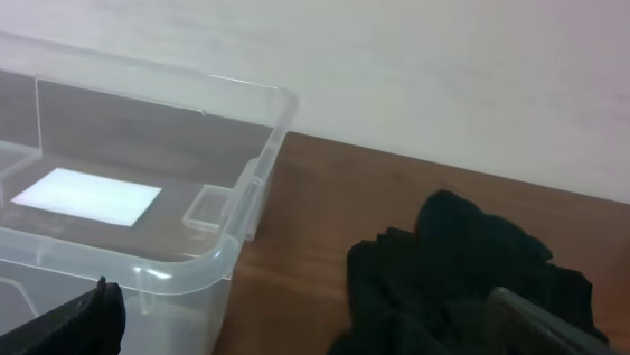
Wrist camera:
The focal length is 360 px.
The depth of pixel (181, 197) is 15.5 in.
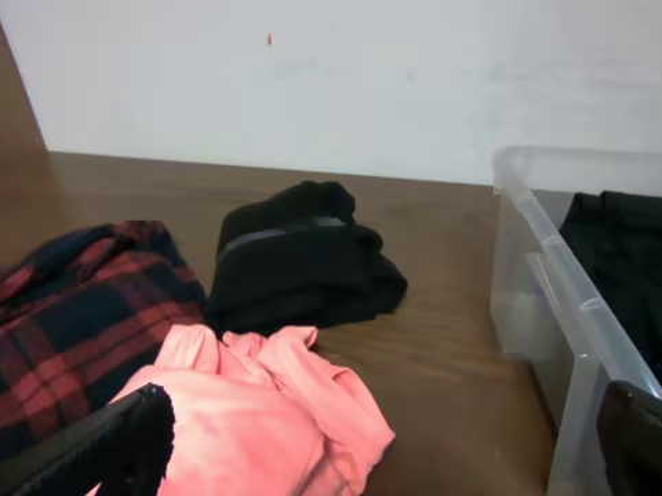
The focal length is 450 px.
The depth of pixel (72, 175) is 24.2 in.
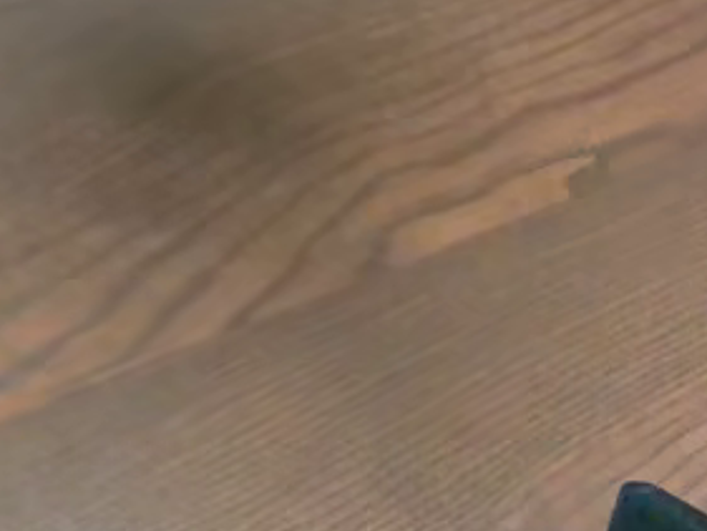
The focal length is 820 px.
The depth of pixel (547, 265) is 16.2 in.
